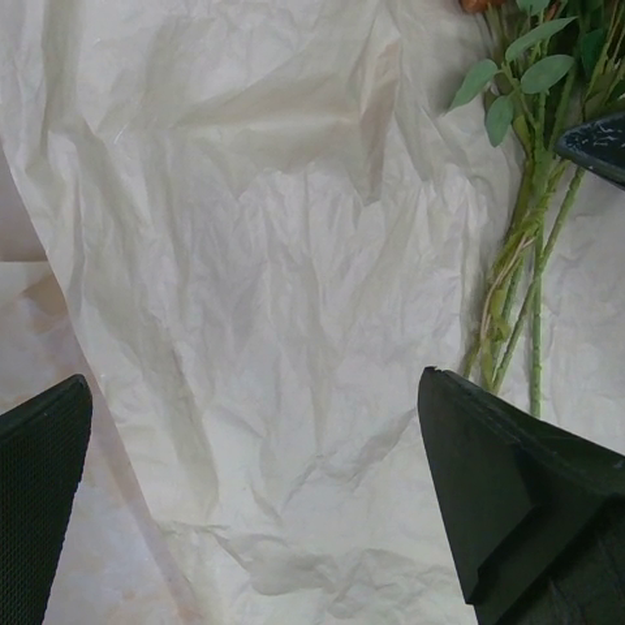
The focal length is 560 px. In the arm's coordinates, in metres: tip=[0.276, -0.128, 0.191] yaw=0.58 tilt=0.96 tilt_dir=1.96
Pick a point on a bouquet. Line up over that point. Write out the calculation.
Bouquet: at (554, 81)
Spot straight below the gripper: (186, 367)
Gap right in the image ≈ 0.233 m
Gap up in the image ≈ 0.181 m
Image right, in the arm's axes = (cos(yaw), sin(yaw)) = (cos(0.58), sin(0.58)) = (0.836, 0.548)
Image up, in the arm's axes = (-sin(yaw), cos(yaw)) = (-0.548, 0.836)
Move = gap right · image right + gap up · image up = 0.233 · (0.836, 0.548) + 0.181 · (-0.548, 0.836) = (0.096, 0.279) m
Target = tip + move = (0.276, -0.128) + (0.096, 0.279) = (0.372, 0.151) m
Distance to move = √(0.096² + 0.279²) = 0.295 m
Lined up to begin with (within 0.02 m)? 0.295 ≥ 0.02, so no
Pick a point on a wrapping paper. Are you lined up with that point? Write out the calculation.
Wrapping paper: at (266, 198)
Spot straight below the gripper: (186, 367)
Gap right in the image ≈ 0.042 m
Gap up in the image ≈ 0.091 m
Image right, in the arm's axes = (cos(yaw), sin(yaw)) = (cos(0.58), sin(0.58)) = (0.836, 0.548)
Image up, in the arm's axes = (-sin(yaw), cos(yaw)) = (-0.548, 0.836)
Move = gap right · image right + gap up · image up = 0.042 · (0.836, 0.548) + 0.091 · (-0.548, 0.836) = (-0.015, 0.099) m
Target = tip + move = (0.276, -0.128) + (-0.015, 0.099) = (0.261, -0.029) m
Distance to move = √((-0.015)² + 0.099²) = 0.100 m
Lined up (within 0.02 m)? 0.100 ≥ 0.02, so no
